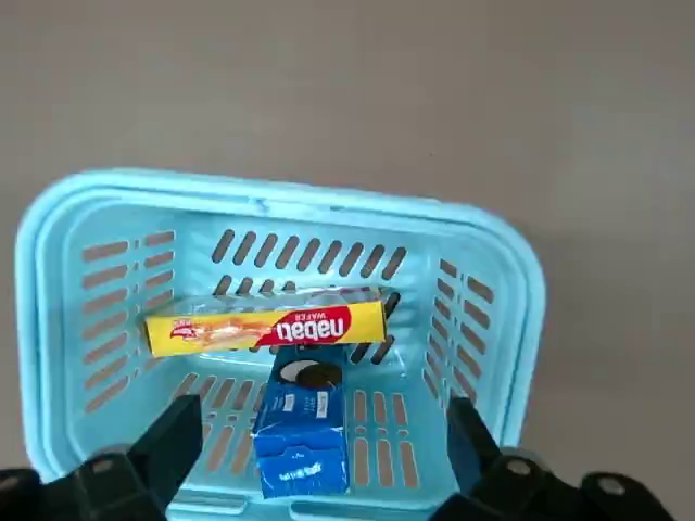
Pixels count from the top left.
(1) what is distance of the blue pack located at (305,418) to the camera
Report lengths in cm. Just the number.
Solution: 28.8
(2) I wonder if pixel (598,70) is further away from the camera than the yellow box located at (265,328).
Solution: Yes
(3) what is distance of pixel (611,193) to the camera
Report lengths in cm. Just the number.
Solution: 42.0
(4) Estimate the depth separation of pixel (581,159) relative to pixel (57,258). Report lengths in cm. Just the number.
Solution: 15.2
(5) How far away does pixel (112,315) sit from the point where this was shot? Report lengths in cm. Just the number.
Solution: 32.7
